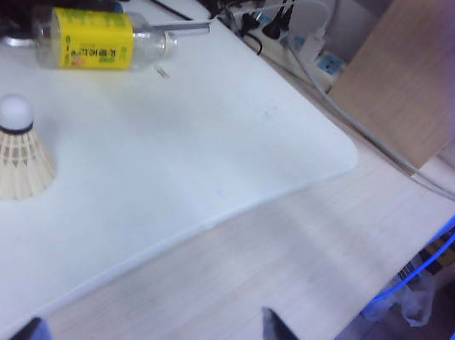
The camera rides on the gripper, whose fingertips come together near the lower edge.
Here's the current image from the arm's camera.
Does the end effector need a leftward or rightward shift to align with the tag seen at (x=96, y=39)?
For the tag seen at (x=96, y=39), it's left.
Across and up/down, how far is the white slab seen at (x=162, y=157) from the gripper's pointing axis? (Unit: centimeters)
Move the gripper 2.4cm left and 10.7cm down.
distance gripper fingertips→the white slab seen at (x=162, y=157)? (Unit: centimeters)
Looks like 32.0cm.
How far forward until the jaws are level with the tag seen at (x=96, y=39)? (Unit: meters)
It's 0.385m.
